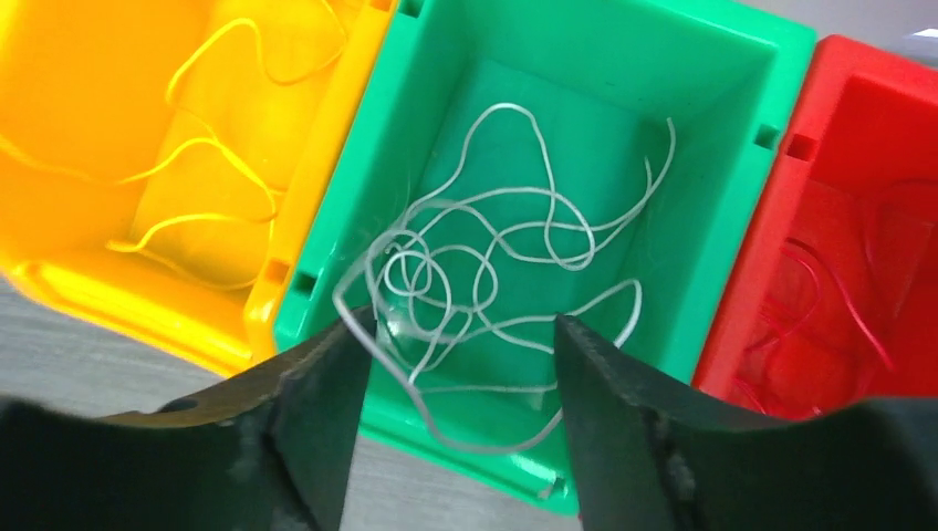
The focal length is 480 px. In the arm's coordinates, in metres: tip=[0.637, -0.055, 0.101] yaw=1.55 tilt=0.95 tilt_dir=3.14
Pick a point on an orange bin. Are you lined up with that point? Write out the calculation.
Orange bin: pixel (164, 179)
Spot straight below the gripper: (467, 314)
Gap right in the picture: about -0.142 m
Gap up in the picture: about 0.061 m
Picture right, in the arm's axes = (cos(yaw), sin(yaw)) = (cos(1.55), sin(1.55)) = (0.021, 1.000)
Picture up, in the arm's axes = (-sin(yaw), cos(yaw)) = (-1.000, 0.021)
Move = gap right * picture right + gap up * picture up = -0.142 * (0.021, 1.000) + 0.061 * (-1.000, 0.021) = (-0.064, -0.141) m
New position = tip + move = (0.637, -0.055) + (-0.064, -0.141) = (0.573, -0.196) m
Distance to move = sqrt((-0.064)^2 + (-0.141)^2) = 0.155 m
Lined up (within 0.02 m)? 0.155 >= 0.02, so no
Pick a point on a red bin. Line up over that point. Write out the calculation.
Red bin: pixel (822, 340)
Spot straight below the gripper: (467, 314)
Gap right in the picture: about 0.157 m
Gap up in the picture: about -0.010 m
Picture right, in the arm's axes = (cos(yaw), sin(yaw)) = (cos(1.55), sin(1.55)) = (0.021, 1.000)
Picture up, in the arm's axes = (-sin(yaw), cos(yaw)) = (-1.000, 0.021)
Move = gap right * picture right + gap up * picture up = 0.157 * (0.021, 1.000) + (-0.010) * (-1.000, 0.021) = (0.013, 0.157) m
New position = tip + move = (0.637, -0.055) + (0.013, 0.157) = (0.650, 0.102) m
Distance to move = sqrt(0.013^2 + 0.157^2) = 0.158 m
Already lined up (within 0.02 m)? 0.158 >= 0.02, so no
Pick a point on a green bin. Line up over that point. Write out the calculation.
Green bin: pixel (614, 65)
Spot straight below the gripper: (467, 314)
Gap right in the picture: about 0.056 m
Gap up in the picture: about 0.096 m
Picture right, in the arm's axes = (cos(yaw), sin(yaw)) = (cos(1.55), sin(1.55)) = (0.021, 1.000)
Picture up, in the arm's axes = (-sin(yaw), cos(yaw)) = (-1.000, 0.021)
Move = gap right * picture right + gap up * picture up = 0.056 * (0.021, 1.000) + 0.096 * (-1.000, 0.021) = (-0.095, 0.058) m
New position = tip + move = (0.637, -0.055) + (-0.095, 0.058) = (0.542, 0.003) m
Distance to move = sqrt((-0.095)^2 + 0.058^2) = 0.111 m
Already lined up (within 0.02 m)? 0.111 >= 0.02, so no
